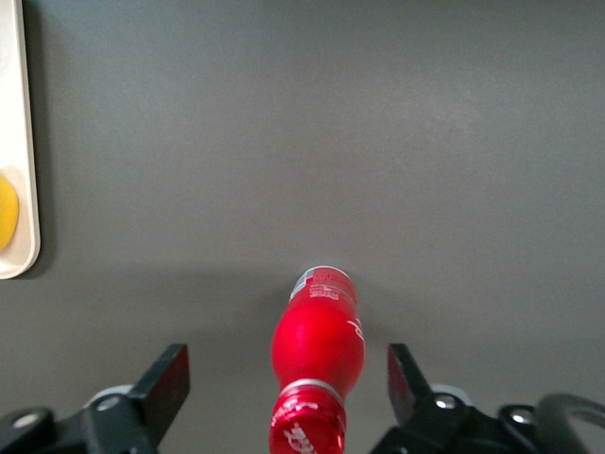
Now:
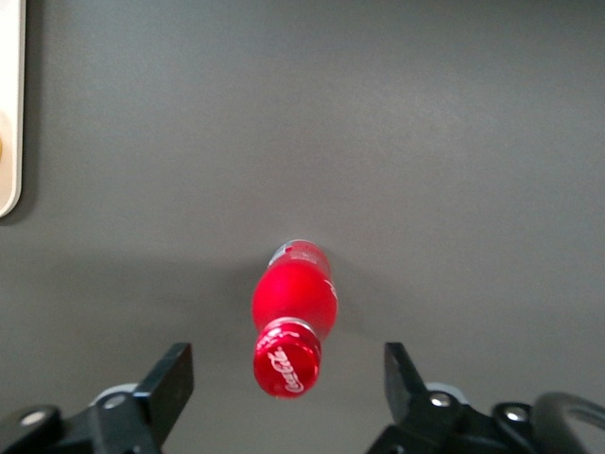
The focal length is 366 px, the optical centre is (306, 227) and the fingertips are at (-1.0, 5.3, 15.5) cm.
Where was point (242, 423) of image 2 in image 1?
out of view
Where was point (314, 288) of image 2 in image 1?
[336, 334]
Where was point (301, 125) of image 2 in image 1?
[309, 144]
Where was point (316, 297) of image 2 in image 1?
[338, 346]
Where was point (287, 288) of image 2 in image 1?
[307, 339]
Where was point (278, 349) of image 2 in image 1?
[295, 426]
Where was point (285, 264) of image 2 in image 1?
[304, 304]
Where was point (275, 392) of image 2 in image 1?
out of view
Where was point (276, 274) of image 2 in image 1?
[295, 317]
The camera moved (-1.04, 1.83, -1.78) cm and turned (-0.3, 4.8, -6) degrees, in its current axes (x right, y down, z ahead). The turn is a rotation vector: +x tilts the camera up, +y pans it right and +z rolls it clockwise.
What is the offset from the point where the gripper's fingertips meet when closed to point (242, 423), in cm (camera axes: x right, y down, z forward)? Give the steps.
Match in image 1: out of view, so can't triangulate
Estimated depth ≈ 33.3 cm
Right of the camera ≈ -5.9 cm
Down from the camera ≈ 18.0 cm
Offset = (right, down, depth) - fingertips = (-5.9, 18.0, 33.3) - (-1.0, 5.3, 15.5) = (-4.9, 12.7, 17.8) cm
Would the fingertips close on that exact spot? no
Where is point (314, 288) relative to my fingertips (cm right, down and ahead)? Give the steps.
Match in image 1: (336, 334)
Lens distortion: small
With the camera's turn undone = (336, 334) rotated by (0.3, -4.8, 6) degrees = (294, 333)
Parallax in y = 333 - 288 = 45 px
Pixels from centre = 333 - 227 = 106 px
Depth = (focal length * move down - pixels from centre * move ahead) / parallax = (366 * 1.83 - 106 * (-1.78)) / 45 = (669.78 - (-188.68)) / 45 = 858.46 / 45 = 19.1 cm
Right of the camera = (x - centre x) * depth / focal length = (314 - 306) * 19.1 / 366 = 0.4 cm
Down from the camera = (y - centre y) * depth / focal length = (288 - 227) * 19.1 / 366 = 3.2 cm
Offset = (right, down, depth) - fingertips = (0.4, 3.2, 19.1) - (-1.0, 5.3, 15.5) = (1.4, -2.1, 3.6) cm
Would the fingertips close on that exact spot? no
